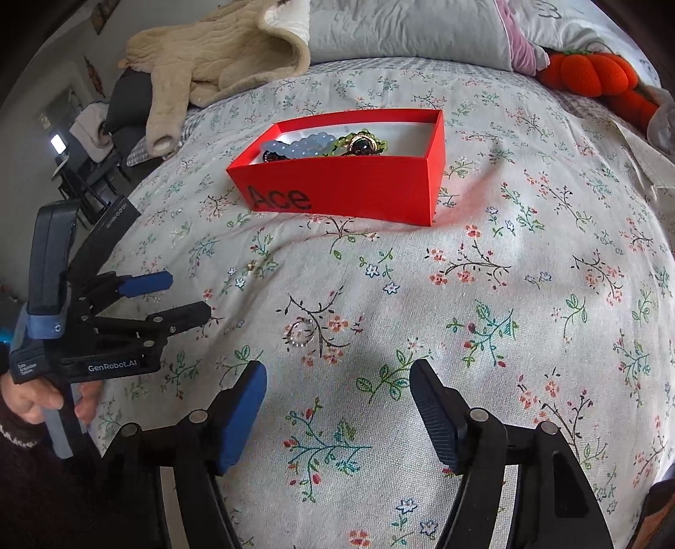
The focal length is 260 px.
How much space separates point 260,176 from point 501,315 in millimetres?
206

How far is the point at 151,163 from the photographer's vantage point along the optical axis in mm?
767

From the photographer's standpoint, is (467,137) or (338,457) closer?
(338,457)

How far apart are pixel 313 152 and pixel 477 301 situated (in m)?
0.166

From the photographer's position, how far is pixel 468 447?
6.1cm

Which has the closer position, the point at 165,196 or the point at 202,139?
the point at 165,196

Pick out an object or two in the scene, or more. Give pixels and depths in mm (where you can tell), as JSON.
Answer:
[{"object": "thin silver ring", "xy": [301, 333]}, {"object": "orange pumpkin plush", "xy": [591, 71]}, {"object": "beige fleece garment", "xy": [210, 63]}, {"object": "small gold earring", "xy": [251, 265], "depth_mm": 201}, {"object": "green-gold brooch", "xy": [361, 143], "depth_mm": 167}]

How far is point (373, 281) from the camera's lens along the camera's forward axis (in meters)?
0.166

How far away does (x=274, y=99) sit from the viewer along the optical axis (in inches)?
16.58

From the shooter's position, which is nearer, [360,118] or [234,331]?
[234,331]

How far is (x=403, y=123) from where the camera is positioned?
0.185 meters

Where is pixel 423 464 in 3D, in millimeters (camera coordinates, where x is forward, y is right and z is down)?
(102, 41, 80)

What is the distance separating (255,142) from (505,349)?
0.274 m

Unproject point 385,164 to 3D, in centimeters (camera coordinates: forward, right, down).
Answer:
(14.2, 2.9, -8.1)

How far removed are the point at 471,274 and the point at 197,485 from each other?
17.2cm

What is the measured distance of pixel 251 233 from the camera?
21.3 centimetres

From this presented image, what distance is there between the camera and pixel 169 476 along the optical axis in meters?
0.116

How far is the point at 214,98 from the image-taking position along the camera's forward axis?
0.603m
